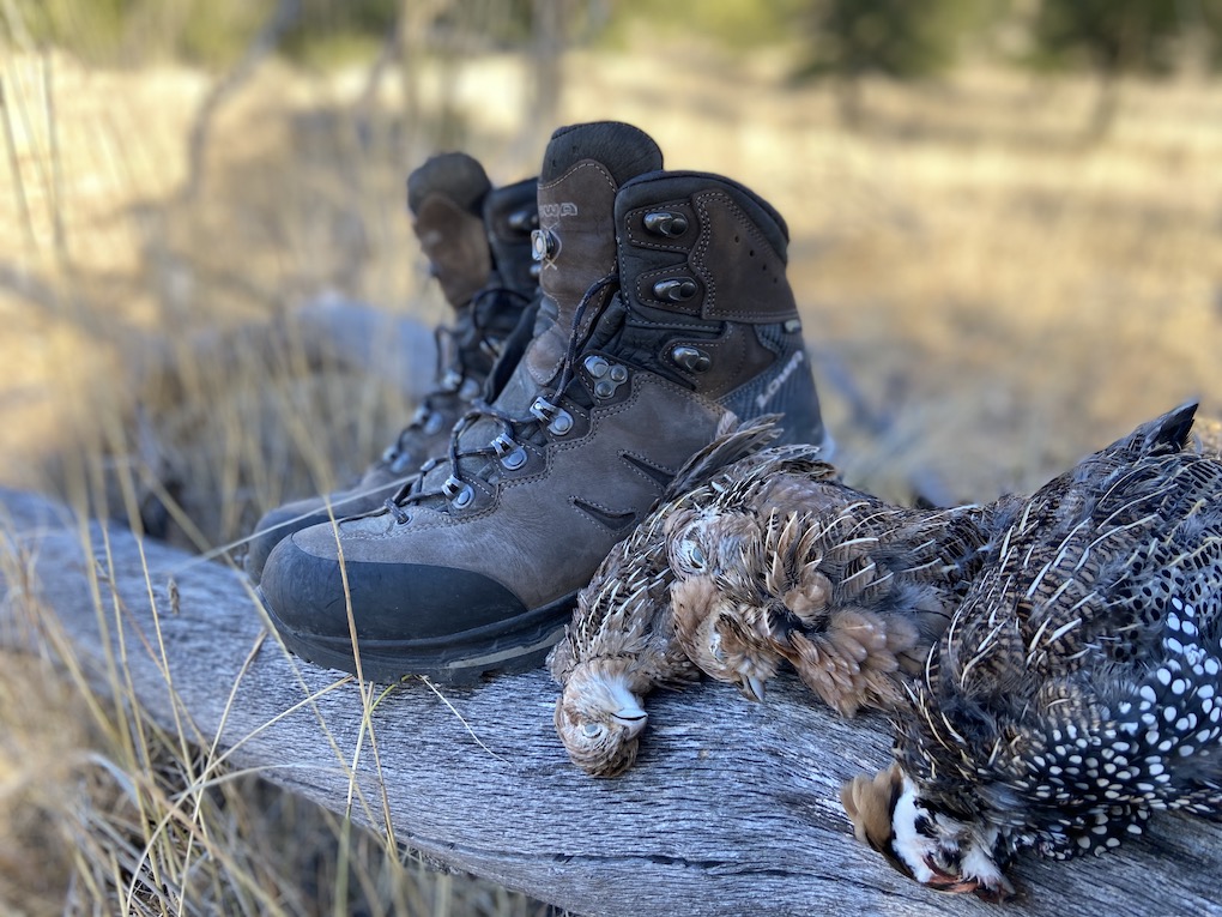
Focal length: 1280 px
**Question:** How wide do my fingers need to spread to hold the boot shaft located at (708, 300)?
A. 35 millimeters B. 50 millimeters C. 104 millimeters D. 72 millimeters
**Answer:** C.

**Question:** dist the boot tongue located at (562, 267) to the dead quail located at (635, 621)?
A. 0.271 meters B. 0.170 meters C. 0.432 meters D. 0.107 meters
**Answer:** B.

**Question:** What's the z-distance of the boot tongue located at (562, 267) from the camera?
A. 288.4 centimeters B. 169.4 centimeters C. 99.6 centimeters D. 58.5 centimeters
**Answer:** D.

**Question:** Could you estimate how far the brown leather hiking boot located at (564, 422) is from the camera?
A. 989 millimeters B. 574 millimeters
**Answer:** B.

